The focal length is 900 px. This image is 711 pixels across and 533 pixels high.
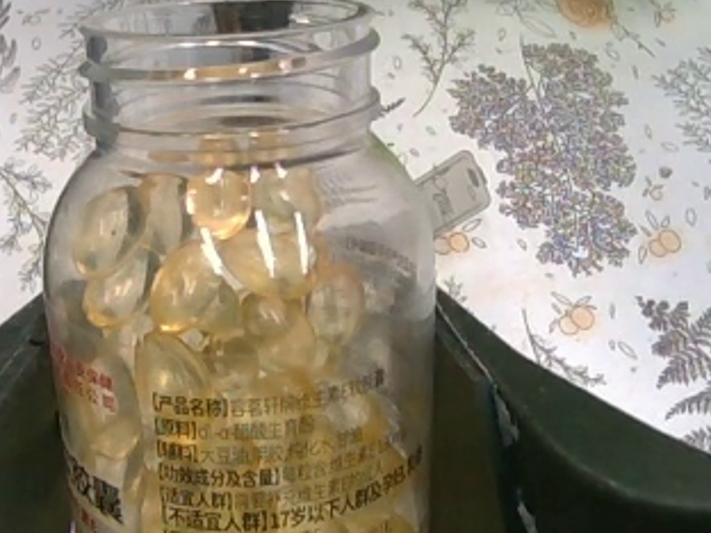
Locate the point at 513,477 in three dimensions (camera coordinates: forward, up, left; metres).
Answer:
(0.090, -0.020, -0.015)

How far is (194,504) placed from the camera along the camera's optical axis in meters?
0.10

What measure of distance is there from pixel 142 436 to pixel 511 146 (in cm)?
35.7

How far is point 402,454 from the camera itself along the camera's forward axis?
0.11 meters

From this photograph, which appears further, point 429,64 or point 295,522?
point 429,64

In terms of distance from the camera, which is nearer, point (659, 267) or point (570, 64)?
point (659, 267)

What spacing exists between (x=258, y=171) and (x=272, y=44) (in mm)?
14

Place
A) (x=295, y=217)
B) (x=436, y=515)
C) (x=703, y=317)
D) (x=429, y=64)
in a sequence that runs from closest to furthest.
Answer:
(x=295, y=217)
(x=436, y=515)
(x=703, y=317)
(x=429, y=64)

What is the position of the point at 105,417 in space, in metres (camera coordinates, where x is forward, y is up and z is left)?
(0.101, -0.017, 0.028)

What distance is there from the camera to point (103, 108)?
0.324 ft

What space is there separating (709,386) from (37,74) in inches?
13.28

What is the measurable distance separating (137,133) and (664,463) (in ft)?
0.20

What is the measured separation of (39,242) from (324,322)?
1.045 ft

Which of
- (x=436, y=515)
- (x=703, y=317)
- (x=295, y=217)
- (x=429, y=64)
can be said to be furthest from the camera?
(x=429, y=64)

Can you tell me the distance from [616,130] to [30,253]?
0.925ft

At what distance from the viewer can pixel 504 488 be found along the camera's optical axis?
0.307 feet

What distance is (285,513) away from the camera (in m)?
0.10

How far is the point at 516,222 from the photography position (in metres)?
0.41

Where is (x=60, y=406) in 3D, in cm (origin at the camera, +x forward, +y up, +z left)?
(11.3, -1.8, 3.8)

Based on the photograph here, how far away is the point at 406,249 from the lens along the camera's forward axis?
10.9 centimetres

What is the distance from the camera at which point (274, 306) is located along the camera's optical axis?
9.7cm

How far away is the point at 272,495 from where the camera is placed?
10.1 cm
